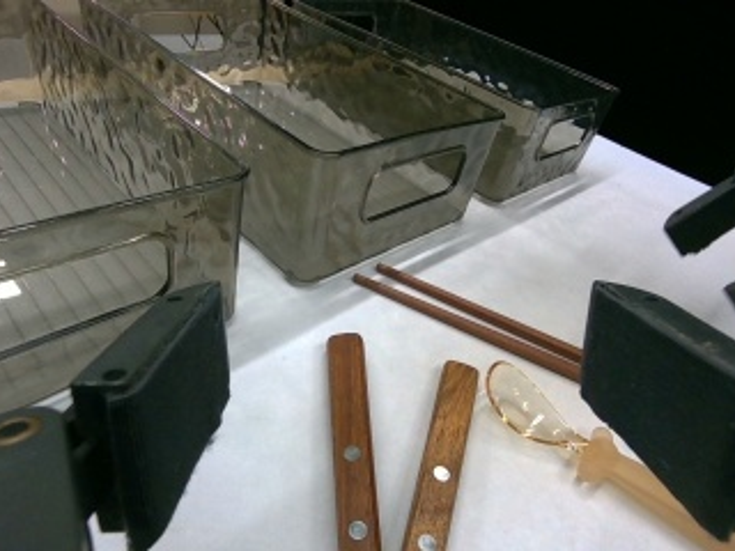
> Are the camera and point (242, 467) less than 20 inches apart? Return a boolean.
True
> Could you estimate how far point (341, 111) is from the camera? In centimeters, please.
Approximately 40 centimeters.
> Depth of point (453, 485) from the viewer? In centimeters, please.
Approximately 18 centimeters.
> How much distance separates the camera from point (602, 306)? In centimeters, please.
Approximately 9 centimeters.
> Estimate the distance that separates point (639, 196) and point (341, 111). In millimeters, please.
Approximately 280 millimeters.
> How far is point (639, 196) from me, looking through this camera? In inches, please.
Approximately 18 inches.
